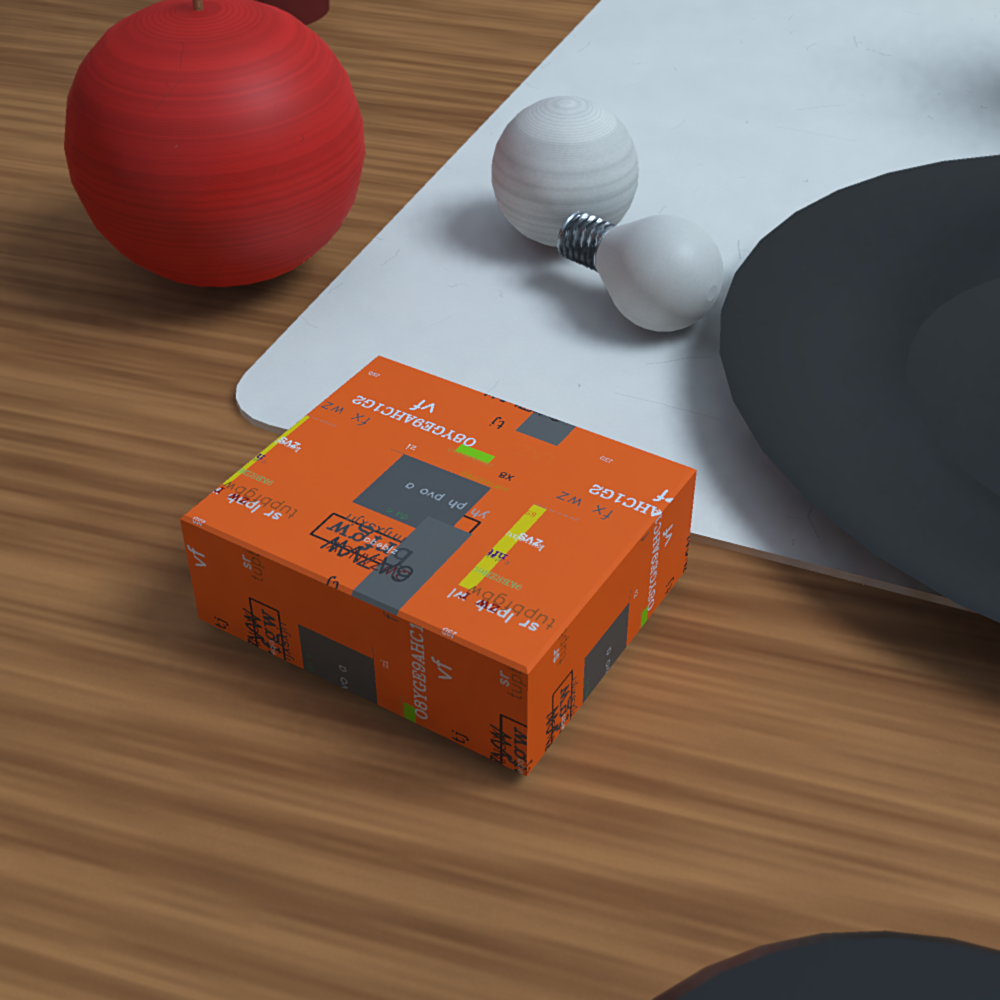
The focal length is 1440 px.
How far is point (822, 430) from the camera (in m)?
0.338
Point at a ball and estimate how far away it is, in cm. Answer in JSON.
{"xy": [563, 166], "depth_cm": 39.8}
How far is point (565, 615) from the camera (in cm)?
26.6
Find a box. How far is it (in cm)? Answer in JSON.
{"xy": [444, 555], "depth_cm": 27.9}
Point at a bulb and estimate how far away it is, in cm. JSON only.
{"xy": [649, 266], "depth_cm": 37.2}
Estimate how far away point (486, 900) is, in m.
0.256
